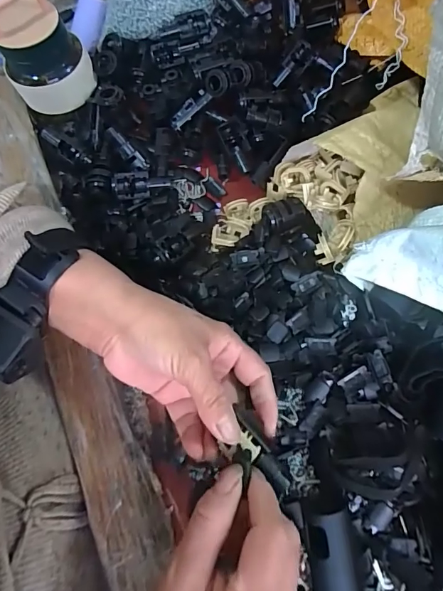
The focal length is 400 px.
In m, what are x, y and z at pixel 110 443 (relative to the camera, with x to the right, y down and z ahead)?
(-0.080, 0.098, 0.338)

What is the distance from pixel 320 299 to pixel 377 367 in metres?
0.063

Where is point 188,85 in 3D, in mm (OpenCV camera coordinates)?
(-35, -229, 390)

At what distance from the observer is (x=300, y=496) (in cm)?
32.3

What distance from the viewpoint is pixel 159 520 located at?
0.337 meters

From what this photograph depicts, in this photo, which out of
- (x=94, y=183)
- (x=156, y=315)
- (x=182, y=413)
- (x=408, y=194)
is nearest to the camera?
(x=156, y=315)

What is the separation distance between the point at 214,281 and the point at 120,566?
19.6 cm

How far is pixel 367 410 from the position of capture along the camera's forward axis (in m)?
0.321

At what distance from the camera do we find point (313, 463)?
1.065 feet

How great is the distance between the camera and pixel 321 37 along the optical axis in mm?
386

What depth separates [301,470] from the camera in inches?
12.79

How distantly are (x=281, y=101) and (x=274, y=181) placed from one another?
3.48 inches

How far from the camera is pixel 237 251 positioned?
349mm

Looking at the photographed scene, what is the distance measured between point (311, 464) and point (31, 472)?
193 mm

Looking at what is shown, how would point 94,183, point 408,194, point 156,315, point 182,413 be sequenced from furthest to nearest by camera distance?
point 94,183, point 408,194, point 182,413, point 156,315

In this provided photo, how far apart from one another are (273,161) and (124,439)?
256mm

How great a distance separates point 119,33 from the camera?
37.5 cm

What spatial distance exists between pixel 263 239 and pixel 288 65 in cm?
18.9

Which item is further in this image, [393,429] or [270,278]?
[270,278]

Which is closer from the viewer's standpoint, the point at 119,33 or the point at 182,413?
the point at 182,413

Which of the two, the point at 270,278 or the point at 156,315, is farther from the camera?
the point at 270,278

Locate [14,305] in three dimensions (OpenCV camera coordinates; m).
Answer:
(-0.133, -0.001, 0.276)

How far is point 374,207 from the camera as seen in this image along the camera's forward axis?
1.074ft
